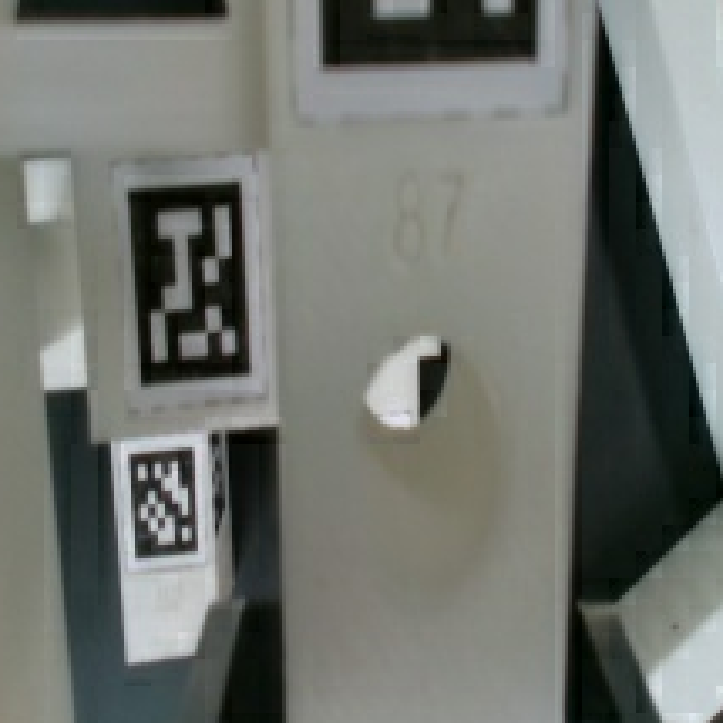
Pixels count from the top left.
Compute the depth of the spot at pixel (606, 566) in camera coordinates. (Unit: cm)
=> Maybe 20.9 centimeters.
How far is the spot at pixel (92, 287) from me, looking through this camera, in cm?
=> That's 9.4 centimeters.
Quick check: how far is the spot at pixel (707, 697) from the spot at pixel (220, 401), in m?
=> Close to 0.181 meters.
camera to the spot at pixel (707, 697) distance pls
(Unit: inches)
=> Roughly 7.2 inches.
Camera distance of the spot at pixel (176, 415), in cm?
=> It's 9.6 centimeters away.
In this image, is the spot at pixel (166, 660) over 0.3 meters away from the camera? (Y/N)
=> N
